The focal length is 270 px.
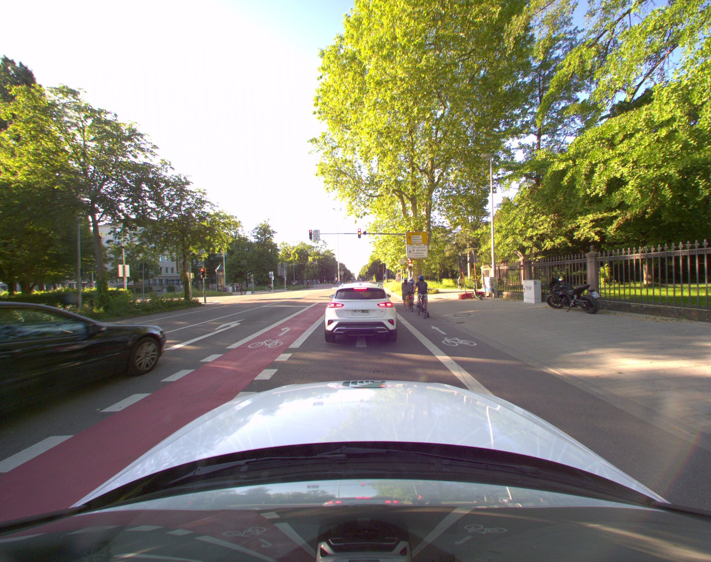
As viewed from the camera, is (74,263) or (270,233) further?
(270,233)

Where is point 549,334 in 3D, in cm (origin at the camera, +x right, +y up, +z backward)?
(472, -136, -666)

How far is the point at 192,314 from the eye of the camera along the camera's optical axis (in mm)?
14193

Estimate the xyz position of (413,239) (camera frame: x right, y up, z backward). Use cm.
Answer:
(444, 334, -2231)

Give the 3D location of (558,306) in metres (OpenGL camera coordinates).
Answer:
(7.44, -1.02, -10.02)

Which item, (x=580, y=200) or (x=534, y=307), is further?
(x=534, y=307)

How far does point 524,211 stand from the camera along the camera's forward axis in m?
16.0

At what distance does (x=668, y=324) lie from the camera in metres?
6.40

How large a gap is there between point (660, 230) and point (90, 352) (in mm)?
30571

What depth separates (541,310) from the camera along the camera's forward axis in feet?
32.7

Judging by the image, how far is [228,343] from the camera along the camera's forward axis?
22.0ft

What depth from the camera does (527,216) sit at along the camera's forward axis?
1557cm

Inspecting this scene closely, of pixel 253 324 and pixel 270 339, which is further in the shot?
pixel 253 324

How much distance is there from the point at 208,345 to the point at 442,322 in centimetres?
757

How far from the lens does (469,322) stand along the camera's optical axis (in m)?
9.20

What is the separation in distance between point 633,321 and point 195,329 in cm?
1287

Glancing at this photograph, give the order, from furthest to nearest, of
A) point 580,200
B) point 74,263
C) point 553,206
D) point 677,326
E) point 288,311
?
point 74,263 > point 288,311 > point 553,206 > point 580,200 > point 677,326

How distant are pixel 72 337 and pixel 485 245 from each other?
19.7 metres

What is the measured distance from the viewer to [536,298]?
12.0 metres

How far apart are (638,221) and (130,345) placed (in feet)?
96.7

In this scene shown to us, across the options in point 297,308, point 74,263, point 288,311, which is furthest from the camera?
point 74,263

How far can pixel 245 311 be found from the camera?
14.0 metres

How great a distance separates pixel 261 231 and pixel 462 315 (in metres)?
64.3
